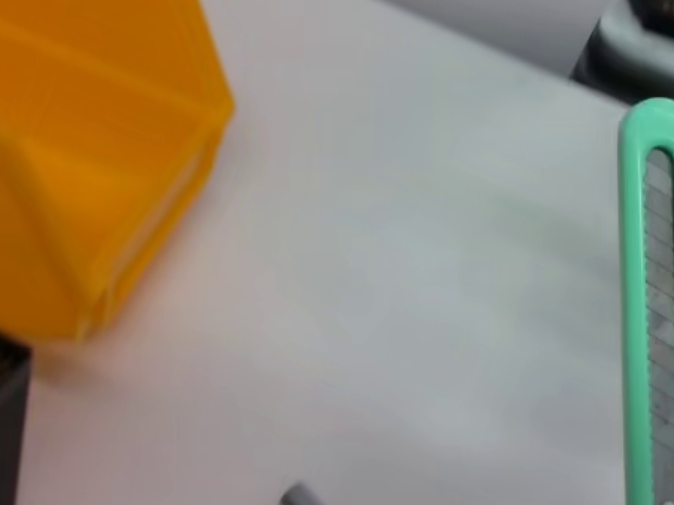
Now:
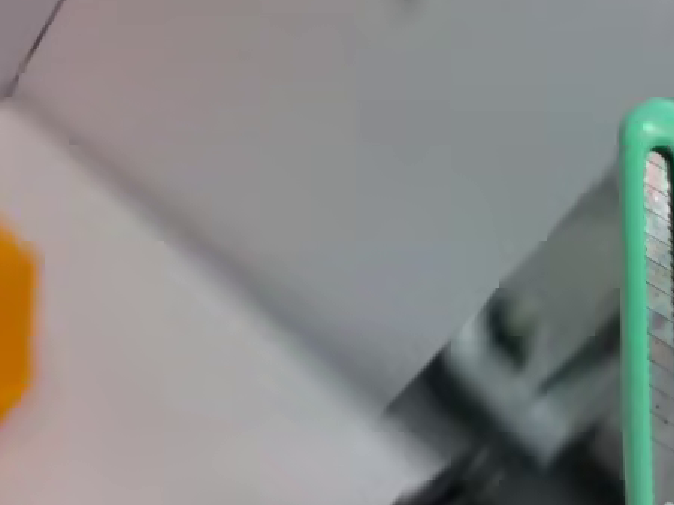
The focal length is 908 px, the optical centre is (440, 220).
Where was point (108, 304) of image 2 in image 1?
[271, 40]
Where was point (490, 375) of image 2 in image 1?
[653, 53]
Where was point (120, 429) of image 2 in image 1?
[328, 146]
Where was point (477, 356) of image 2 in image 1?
[634, 38]
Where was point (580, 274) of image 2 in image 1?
out of view
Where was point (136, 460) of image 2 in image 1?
[354, 169]
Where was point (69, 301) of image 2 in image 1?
[234, 45]
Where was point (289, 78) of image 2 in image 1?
out of view
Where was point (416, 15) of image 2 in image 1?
out of view
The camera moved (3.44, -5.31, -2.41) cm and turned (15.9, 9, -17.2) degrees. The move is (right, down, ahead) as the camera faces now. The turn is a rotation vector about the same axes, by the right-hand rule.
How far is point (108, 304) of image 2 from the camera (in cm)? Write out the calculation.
Same point in image 1: (271, 40)
Lens distortion: small
Corrected for the turn = (271, 40) rotated by (-15.9, -9, 17.2) degrees = (150, 225)
Parallax in y = 225 - 304 = -79 px
Pixels from centre = 225 - 220 = 5 px
Depth = (focal length * move down - pixels from centre * move ahead) / parallax = (908 * (-5.31) - 5 * (-2.41)) / (-79) = (-4821.48 - (-12.05)) / (-79) = -4809.43 / (-79) = 60.9 cm
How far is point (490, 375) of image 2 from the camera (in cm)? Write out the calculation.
Same point in image 1: (653, 53)
Lens distortion: small
Corrected for the turn = (653, 53) rotated by (-15.9, -9, 17.2) degrees = (509, 352)
Parallax in y = 352 - 375 = -23 px
Pixels from centre = 352 - 220 = 132 px
Depth = (focal length * move down - pixels from centre * move ahead) / parallax = (908 * (-5.31) - 132 * (-2.41)) / (-23) = (-4821.48 - (-318.12)) / (-23) = -4503.36 / (-23) = 195.8 cm
